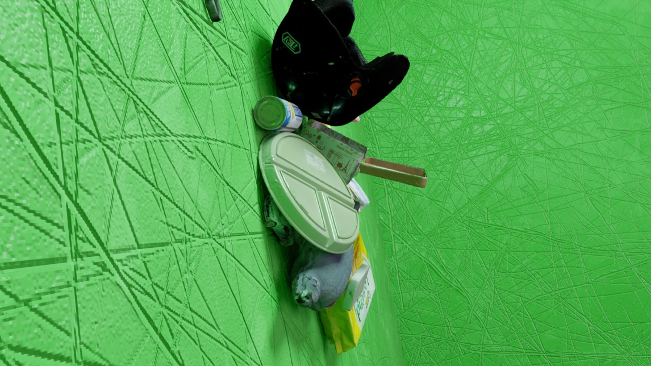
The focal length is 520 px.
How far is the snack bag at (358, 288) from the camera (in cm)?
108.9
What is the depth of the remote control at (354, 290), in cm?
95.7
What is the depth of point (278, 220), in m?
0.786
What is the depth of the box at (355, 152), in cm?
104.9
